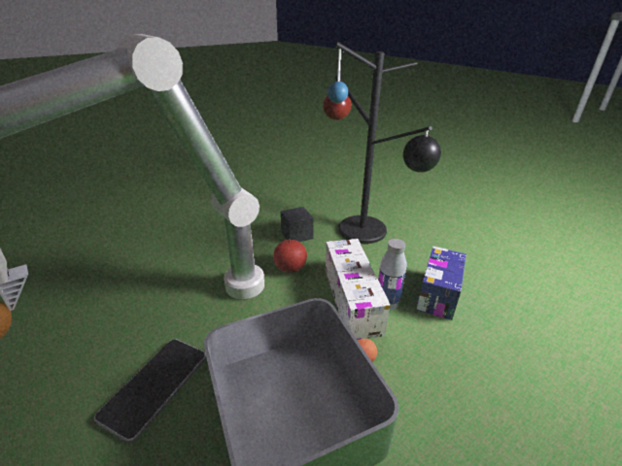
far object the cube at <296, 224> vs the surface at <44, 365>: the cube at <296, 224>
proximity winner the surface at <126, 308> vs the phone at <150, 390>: the phone at <150, 390>
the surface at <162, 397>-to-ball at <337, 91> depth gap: 15.8 cm
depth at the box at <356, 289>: 62.6 cm
